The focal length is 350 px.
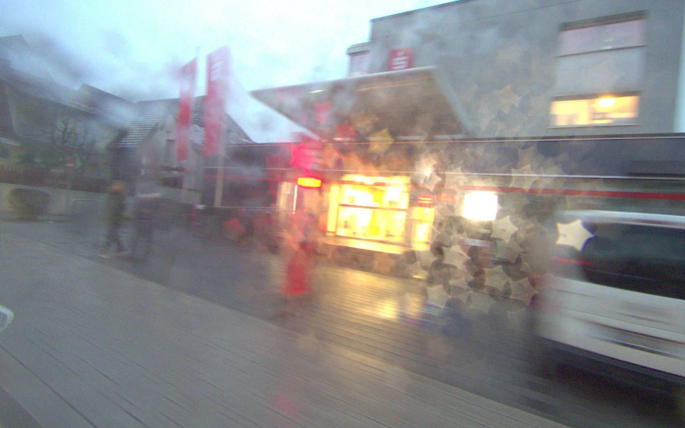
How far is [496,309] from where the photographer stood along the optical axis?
21.5 feet

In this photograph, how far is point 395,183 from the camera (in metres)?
12.5

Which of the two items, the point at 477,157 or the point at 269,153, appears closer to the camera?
the point at 477,157

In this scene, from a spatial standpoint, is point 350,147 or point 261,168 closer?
point 350,147

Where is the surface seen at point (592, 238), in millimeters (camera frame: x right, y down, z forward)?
(2406, 138, 3410)

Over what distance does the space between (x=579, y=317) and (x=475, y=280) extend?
554cm

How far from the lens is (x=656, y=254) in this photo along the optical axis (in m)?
3.11

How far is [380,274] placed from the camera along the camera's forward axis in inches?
351

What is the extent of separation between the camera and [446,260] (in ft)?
29.4

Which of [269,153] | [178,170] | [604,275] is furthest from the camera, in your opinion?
[178,170]

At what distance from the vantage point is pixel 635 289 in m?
3.12

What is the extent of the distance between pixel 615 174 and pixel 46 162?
1023 inches

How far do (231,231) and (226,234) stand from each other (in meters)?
0.85

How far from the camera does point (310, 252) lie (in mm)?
6140

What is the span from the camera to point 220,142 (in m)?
13.0

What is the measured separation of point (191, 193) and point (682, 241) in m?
23.6

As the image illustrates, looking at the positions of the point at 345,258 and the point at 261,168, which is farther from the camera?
the point at 261,168

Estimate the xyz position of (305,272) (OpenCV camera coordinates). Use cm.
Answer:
(-67, 81, 608)

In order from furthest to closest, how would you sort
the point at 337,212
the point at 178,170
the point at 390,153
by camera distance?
1. the point at 178,170
2. the point at 337,212
3. the point at 390,153

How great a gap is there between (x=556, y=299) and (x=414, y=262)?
6869mm

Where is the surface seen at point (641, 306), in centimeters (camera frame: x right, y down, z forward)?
(260, 70, 308)

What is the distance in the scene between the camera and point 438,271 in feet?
32.3

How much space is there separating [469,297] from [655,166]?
6106 mm
